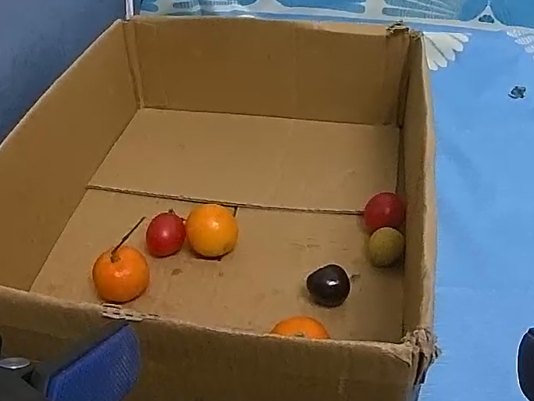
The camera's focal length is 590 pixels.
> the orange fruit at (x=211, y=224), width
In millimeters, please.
About 37 mm.
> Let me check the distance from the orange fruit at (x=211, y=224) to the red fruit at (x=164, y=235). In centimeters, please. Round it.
About 4 cm.
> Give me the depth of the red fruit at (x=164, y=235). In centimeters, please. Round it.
About 42 cm.
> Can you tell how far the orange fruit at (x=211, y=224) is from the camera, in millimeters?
About 415 mm.
